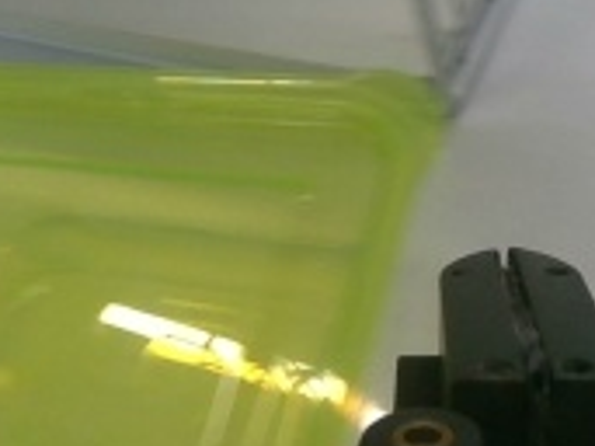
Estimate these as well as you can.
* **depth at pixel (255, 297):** 0.200 m
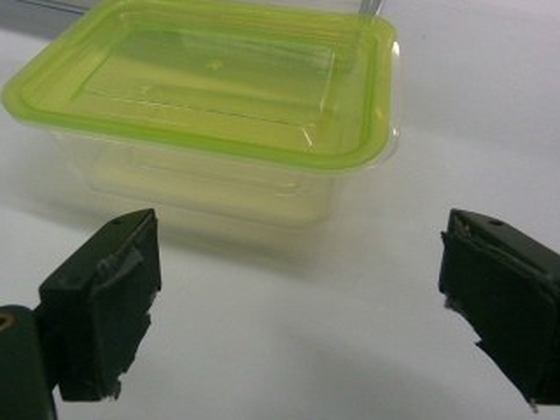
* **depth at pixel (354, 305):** 0.151 m
